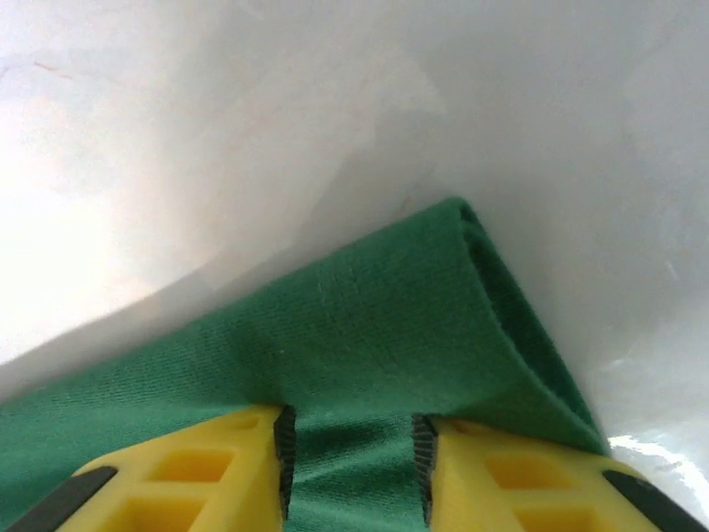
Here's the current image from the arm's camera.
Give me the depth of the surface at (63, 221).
Roughly 96 millimeters from the viewpoint.

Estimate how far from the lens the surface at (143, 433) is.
Depth: 107 millimeters.

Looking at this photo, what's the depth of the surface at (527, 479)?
The depth is 69 millimeters.

